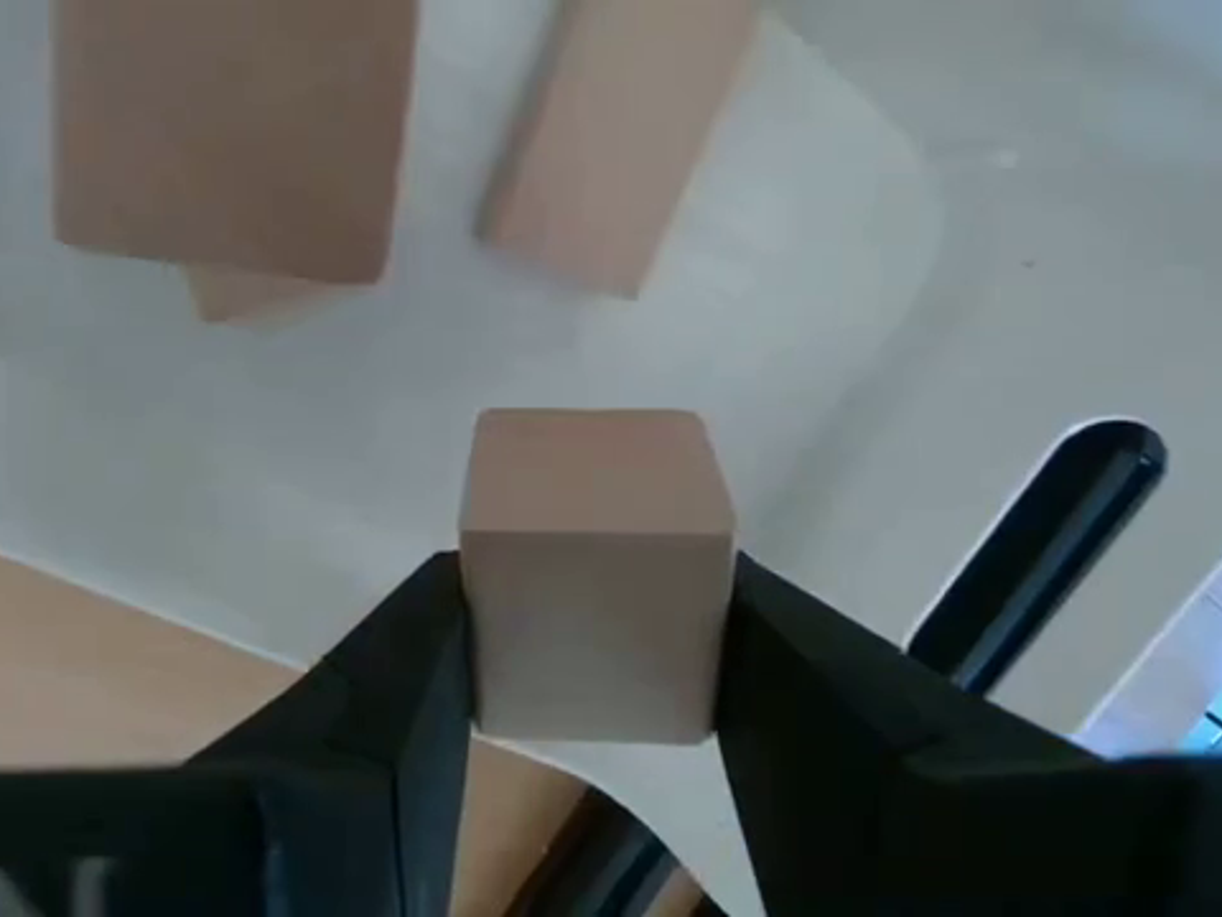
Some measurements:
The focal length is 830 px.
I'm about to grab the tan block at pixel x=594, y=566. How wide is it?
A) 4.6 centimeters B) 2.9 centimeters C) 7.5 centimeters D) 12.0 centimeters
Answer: B
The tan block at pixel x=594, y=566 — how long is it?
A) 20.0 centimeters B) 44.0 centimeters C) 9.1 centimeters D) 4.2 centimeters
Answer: D
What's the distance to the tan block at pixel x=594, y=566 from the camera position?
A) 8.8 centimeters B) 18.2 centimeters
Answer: A
